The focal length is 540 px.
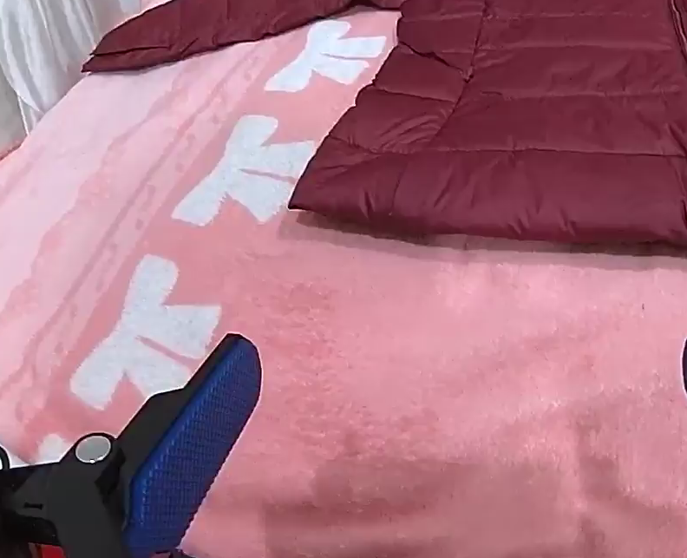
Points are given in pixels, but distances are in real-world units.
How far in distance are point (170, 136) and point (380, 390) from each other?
307mm

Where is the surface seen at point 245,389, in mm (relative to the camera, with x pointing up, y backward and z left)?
(-25, -116, 22)

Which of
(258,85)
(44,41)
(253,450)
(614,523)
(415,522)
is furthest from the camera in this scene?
(44,41)

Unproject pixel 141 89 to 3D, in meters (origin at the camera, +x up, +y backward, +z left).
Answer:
(0.187, -0.516, 0.224)

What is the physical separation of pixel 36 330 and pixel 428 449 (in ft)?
0.979

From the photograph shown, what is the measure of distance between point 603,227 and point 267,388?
0.645 ft

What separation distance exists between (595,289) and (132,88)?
0.501 m

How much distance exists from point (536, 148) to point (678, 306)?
12.3 centimetres

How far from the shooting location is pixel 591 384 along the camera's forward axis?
230mm

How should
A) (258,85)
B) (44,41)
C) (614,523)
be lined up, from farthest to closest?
(44,41)
(258,85)
(614,523)

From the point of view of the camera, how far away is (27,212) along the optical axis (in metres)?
0.454

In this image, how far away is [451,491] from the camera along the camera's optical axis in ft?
0.744

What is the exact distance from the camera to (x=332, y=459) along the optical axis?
0.252 metres

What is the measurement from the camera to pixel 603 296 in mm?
252

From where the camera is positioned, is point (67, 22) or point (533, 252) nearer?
point (533, 252)

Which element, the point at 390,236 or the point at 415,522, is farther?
the point at 390,236

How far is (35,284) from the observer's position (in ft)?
1.281

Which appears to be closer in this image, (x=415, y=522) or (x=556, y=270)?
(x=415, y=522)

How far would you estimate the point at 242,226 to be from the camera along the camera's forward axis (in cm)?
35.6

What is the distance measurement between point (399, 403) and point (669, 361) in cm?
13.4

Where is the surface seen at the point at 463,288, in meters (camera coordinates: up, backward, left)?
(-0.006, -0.282, -0.064)

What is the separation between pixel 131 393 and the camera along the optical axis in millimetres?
303

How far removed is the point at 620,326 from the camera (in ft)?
0.787
